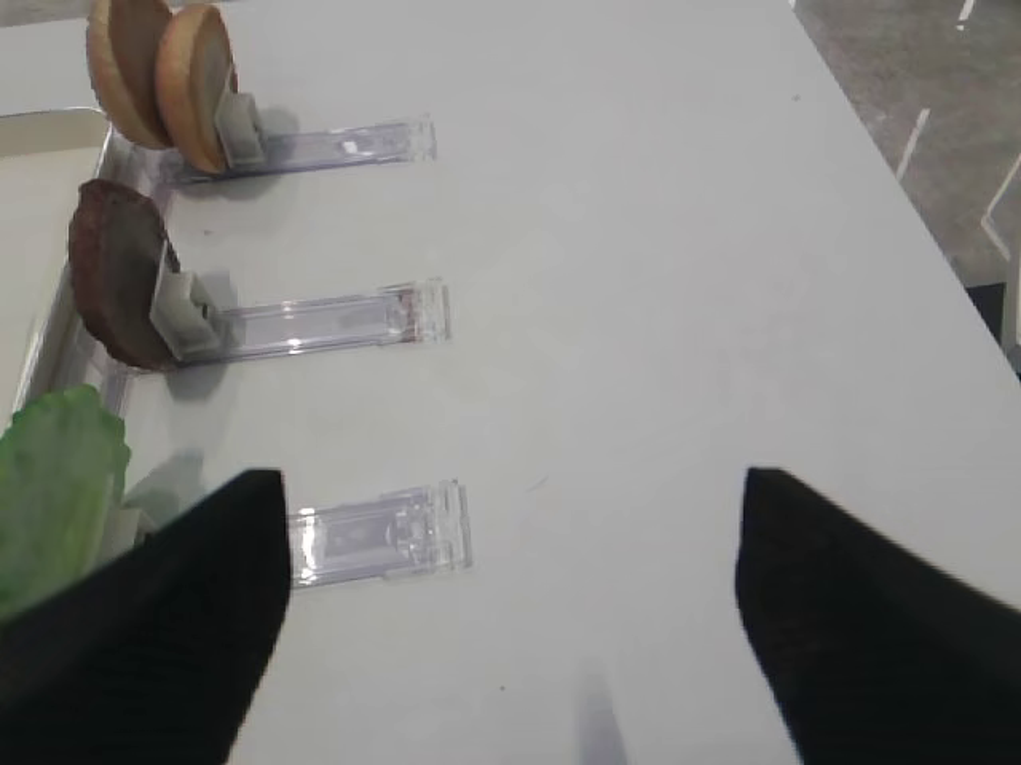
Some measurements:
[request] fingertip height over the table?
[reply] About 207 millimetres.
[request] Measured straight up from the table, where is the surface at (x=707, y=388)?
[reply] About 0 millimetres.
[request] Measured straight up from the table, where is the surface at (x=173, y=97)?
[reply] About 71 millimetres.
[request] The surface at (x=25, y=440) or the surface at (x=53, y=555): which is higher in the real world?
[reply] The surface at (x=25, y=440).
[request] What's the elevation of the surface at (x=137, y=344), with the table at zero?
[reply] About 44 millimetres.
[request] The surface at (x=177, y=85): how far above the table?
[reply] About 77 millimetres.
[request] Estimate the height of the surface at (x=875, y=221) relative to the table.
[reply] About 0 millimetres.
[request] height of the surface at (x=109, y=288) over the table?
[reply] About 75 millimetres.
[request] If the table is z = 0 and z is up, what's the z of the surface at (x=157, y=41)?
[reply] About 82 millimetres.
